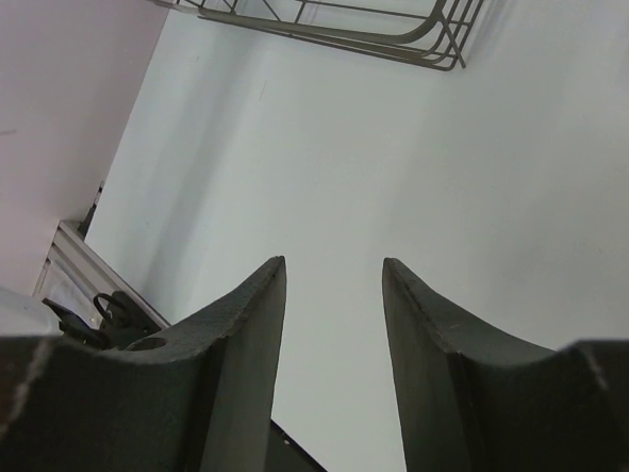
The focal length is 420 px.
| TCP advance needed to reach the dish rack at (401, 11) (centimeters) | 33 |
| the dish rack at (401, 11) horizontal offset from tool tip (centimeters; count right as positive) | 6 |
